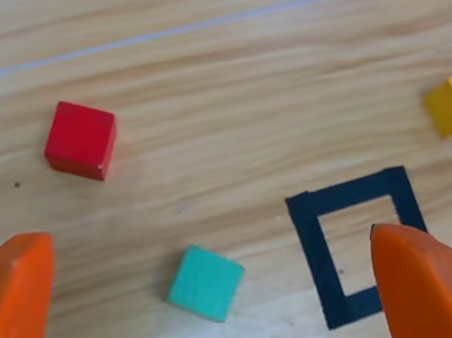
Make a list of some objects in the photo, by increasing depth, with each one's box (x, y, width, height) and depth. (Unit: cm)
green cube: [169, 245, 75, 77]; 35.3 cm
red cube: [45, 101, 71, 79]; 36.2 cm
black square frame: [285, 166, 141, 164]; 41.1 cm

